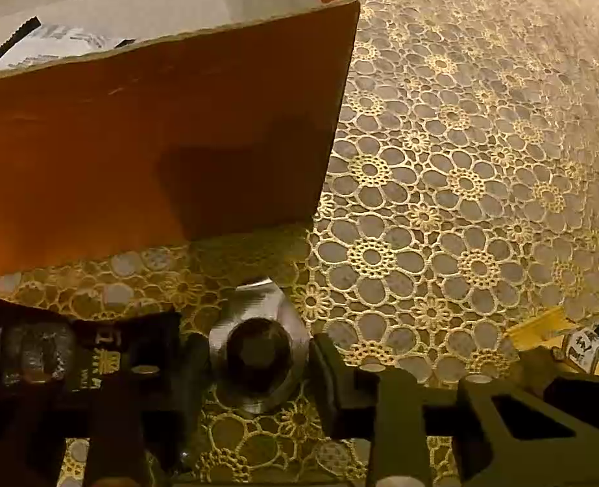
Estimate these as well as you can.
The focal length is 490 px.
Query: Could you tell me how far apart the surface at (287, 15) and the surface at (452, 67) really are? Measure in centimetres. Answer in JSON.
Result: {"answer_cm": 20}
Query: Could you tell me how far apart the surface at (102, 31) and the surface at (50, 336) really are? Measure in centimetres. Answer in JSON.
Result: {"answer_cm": 20}
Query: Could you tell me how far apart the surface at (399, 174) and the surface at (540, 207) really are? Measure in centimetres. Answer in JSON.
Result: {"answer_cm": 8}
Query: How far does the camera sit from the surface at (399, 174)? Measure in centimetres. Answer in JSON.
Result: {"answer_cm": 22}
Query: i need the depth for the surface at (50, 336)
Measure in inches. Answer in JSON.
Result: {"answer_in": 5}
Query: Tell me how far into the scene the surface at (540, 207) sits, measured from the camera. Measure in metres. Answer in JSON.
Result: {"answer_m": 0.22}
